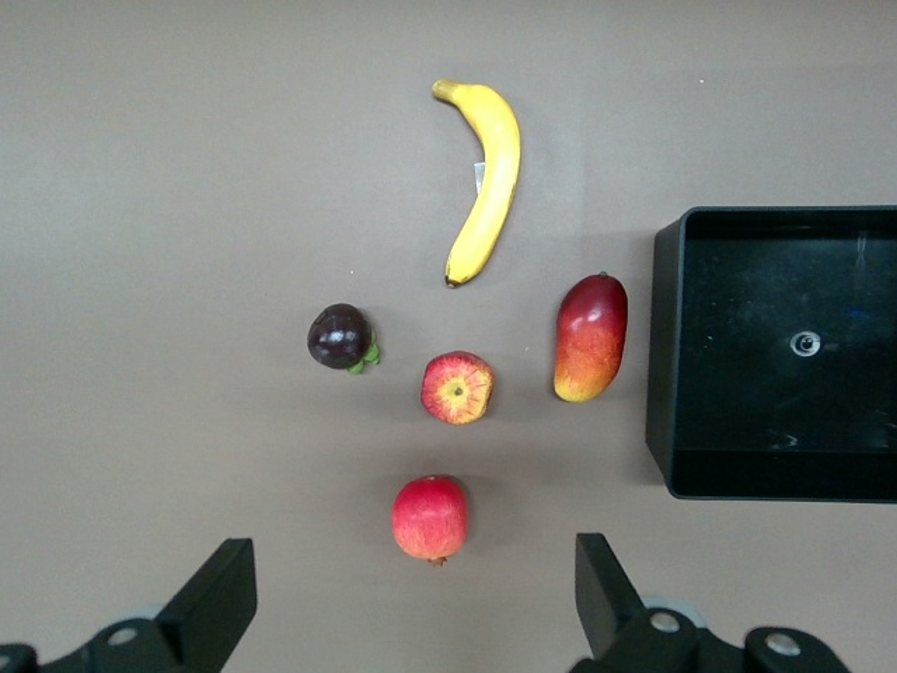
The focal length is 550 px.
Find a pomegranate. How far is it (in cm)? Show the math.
Location: (432, 518)
Edge pixels: (430, 477), (430, 561)
Size in the image = 561 - 477 = 84 px
Actual size ≈ 7.8 cm
Depth = focal length × actual size / size in the image = 550 × 7.8 / 84 = 51.1 cm
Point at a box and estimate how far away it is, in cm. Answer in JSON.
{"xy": [673, 351], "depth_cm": 42.2}
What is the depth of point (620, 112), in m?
0.503
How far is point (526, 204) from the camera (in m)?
0.521
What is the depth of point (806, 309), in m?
0.516
